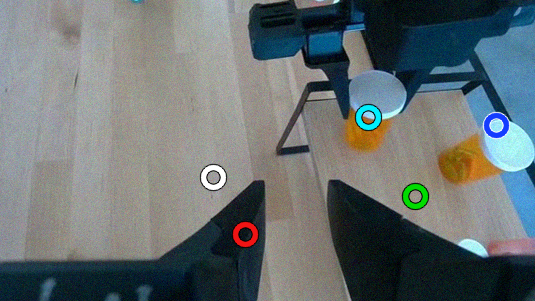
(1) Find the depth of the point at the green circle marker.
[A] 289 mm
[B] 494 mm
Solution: A
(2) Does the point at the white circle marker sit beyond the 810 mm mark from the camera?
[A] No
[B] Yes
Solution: A
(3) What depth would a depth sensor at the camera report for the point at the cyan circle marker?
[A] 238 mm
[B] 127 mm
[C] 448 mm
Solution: A
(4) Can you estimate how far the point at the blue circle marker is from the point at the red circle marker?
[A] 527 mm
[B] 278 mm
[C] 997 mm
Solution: B
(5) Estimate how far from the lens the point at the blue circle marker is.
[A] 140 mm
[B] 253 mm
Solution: B
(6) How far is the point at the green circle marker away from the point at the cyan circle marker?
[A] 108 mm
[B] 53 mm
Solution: A
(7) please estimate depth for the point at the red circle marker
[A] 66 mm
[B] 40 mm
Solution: A
